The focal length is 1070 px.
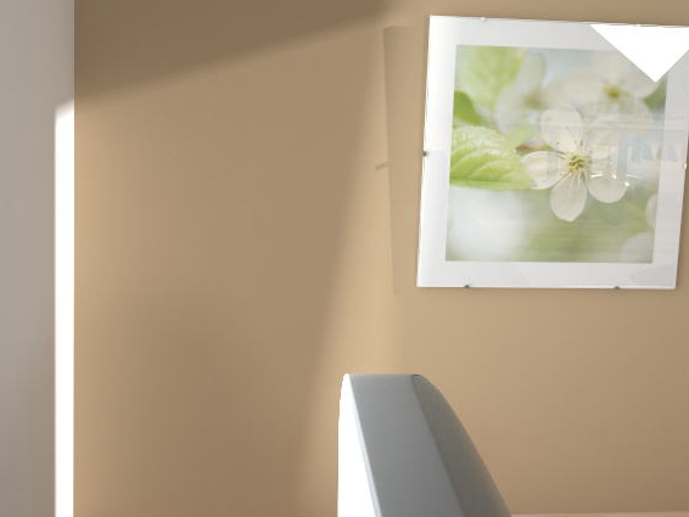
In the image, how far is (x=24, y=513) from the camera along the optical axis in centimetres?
265

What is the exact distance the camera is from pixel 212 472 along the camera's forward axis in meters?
3.36

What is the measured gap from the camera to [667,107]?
318 cm

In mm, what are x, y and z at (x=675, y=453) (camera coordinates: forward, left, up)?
(3473, -1065, -625)

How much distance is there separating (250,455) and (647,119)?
1.58 metres

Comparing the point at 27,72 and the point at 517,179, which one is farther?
the point at 517,179

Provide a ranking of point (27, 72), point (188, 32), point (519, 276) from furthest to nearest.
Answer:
point (519, 276) > point (188, 32) > point (27, 72)

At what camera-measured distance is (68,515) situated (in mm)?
3280

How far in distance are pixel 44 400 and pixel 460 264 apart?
124 cm

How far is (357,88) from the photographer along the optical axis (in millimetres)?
3124

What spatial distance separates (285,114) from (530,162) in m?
0.74

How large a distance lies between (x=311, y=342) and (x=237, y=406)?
11.6 inches

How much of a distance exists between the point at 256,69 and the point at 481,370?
3.79 ft

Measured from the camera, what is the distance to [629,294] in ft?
10.9

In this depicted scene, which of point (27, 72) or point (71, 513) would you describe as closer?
point (27, 72)

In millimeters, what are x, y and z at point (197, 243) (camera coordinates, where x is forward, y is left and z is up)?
(3198, 431, 46)

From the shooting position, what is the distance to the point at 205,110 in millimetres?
3106

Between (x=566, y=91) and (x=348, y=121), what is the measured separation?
66 centimetres

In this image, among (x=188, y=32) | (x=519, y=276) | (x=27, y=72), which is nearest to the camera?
(x=27, y=72)

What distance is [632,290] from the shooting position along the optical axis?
3334 mm

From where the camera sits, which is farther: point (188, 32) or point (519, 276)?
point (519, 276)

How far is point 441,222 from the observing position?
3.21 meters

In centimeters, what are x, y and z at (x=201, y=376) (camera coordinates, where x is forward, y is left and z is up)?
(329, 43, -35)
